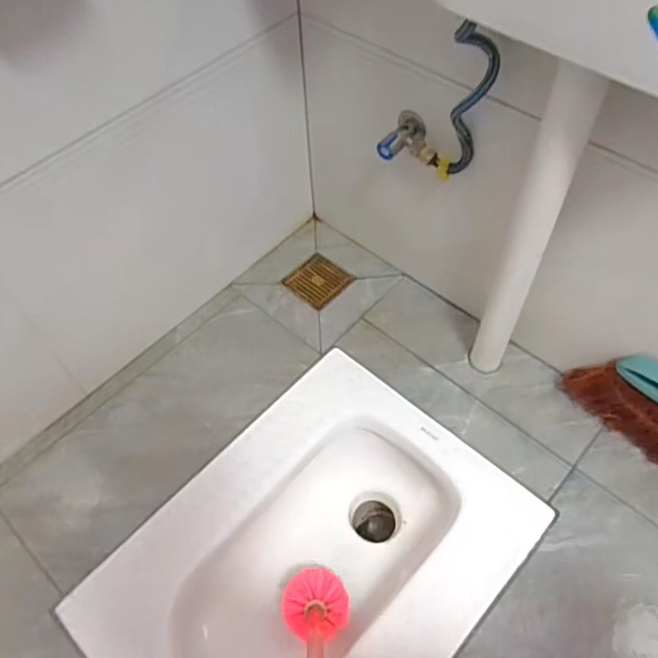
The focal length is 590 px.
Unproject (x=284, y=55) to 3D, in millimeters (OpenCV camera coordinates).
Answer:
(-66, -401, 862)

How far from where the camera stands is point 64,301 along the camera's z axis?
81.0 cm

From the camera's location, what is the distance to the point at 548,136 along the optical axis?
0.594 meters

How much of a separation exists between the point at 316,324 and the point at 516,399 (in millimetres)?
351

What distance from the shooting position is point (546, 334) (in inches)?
37.07

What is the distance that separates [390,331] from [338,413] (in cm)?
18.6

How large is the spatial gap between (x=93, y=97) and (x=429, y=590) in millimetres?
747

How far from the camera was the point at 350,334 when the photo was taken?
1.002 metres

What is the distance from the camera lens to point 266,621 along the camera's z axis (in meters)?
0.805

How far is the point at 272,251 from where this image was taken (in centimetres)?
109.8

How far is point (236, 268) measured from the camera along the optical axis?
106.4 cm

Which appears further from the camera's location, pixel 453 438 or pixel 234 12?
pixel 453 438

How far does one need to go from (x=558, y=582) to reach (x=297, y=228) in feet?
2.389

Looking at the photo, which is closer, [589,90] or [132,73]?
[589,90]

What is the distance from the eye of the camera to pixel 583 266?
842 millimetres

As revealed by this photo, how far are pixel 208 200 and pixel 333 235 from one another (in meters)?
0.286

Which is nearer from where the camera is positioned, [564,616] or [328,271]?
[564,616]

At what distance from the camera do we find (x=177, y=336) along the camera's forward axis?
39.84 inches

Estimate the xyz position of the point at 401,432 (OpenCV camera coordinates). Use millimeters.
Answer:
(110, 157, 892)

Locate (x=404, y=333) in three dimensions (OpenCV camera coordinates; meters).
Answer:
(0.128, 0.008, 1.002)

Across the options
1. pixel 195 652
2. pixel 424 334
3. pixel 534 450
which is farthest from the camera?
pixel 424 334

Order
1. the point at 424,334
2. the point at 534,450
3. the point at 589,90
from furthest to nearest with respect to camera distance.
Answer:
the point at 424,334
the point at 534,450
the point at 589,90

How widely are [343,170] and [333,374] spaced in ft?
1.174
